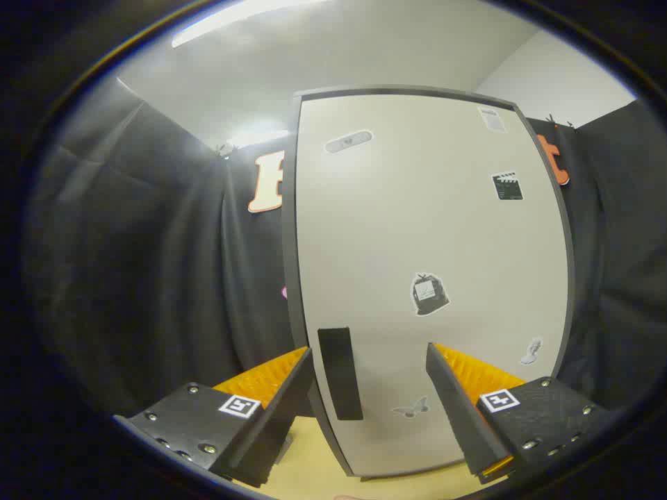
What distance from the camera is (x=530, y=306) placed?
7.53 inches

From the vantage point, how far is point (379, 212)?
23.5 cm

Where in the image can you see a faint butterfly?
(412, 410)

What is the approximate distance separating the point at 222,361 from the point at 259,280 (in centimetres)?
39.5

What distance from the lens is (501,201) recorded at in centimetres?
21.4

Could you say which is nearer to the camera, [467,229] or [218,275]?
[467,229]

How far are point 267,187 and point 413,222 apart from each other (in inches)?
28.32

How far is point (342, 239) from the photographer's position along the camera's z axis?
0.236 meters

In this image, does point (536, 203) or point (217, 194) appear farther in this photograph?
point (217, 194)

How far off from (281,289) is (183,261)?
38.9cm

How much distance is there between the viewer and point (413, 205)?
0.230 metres

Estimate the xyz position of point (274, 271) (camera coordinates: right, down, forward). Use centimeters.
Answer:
(-19.8, 8.0, 73.3)

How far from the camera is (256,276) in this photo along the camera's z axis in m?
0.748

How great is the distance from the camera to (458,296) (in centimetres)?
20.9

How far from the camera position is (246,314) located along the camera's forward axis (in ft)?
2.392

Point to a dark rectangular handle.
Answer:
(339,373)

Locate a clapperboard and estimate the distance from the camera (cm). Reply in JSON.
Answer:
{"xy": [508, 186], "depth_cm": 21.5}

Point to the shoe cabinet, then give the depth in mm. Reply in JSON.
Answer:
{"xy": [431, 230], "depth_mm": 224}

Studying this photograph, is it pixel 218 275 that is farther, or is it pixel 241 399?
pixel 218 275

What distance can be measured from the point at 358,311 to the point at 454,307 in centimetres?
10.3

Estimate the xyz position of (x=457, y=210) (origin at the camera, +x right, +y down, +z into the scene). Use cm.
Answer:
(13.5, -5.2, 22.2)

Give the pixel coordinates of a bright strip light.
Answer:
[233,17]
